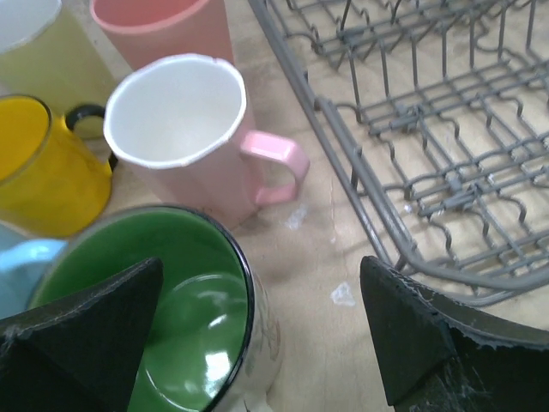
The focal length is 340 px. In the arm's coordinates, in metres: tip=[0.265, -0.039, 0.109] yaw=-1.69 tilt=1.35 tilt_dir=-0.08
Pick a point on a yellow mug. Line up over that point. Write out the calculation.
Yellow mug: pixel (54, 182)
Going straight down, the gripper lands at: (287, 314)
Error right in the picture ≈ -0.161 m
Error up in the picture ≈ 0.083 m
Picture right, in the arm's axes = (cos(yaw), sin(yaw)) = (cos(-1.69), sin(-1.69)) = (-0.119, -0.993)
Picture up, in the arm's axes = (-sin(yaw), cos(yaw)) = (0.993, -0.119)
Move = error right × picture right + error up × picture up = -0.161 × (-0.119, -0.993) + 0.083 × (0.993, -0.119) = (0.102, 0.150) m
Target = tip + move = (0.265, -0.039) + (0.102, 0.150) = (0.367, 0.111) m
Length of the move = √(0.102² + 0.150²) = 0.181 m
Lined up before moving (within 0.02 m)? 0.181 ≥ 0.02, so no
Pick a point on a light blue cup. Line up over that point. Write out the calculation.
Light blue cup: pixel (26, 257)
Going straight down, the gripper lands at: (287, 314)
Error right in the picture ≈ -0.126 m
Error up in the picture ≈ 0.012 m
Picture right, in the arm's axes = (cos(yaw), sin(yaw)) = (cos(-1.69), sin(-1.69)) = (-0.119, -0.993)
Picture up, in the arm's axes = (-sin(yaw), cos(yaw)) = (0.993, -0.119)
Move = error right × picture right + error up × picture up = -0.126 × (-0.119, -0.993) + 0.012 × (0.993, -0.119) = (0.027, 0.124) m
Target = tip + move = (0.265, -0.039) + (0.027, 0.124) = (0.292, 0.085) m
Length of the move = √(0.027² + 0.124²) = 0.127 m
Lined up before moving (within 0.02 m)? 0.127 ≥ 0.02, so no
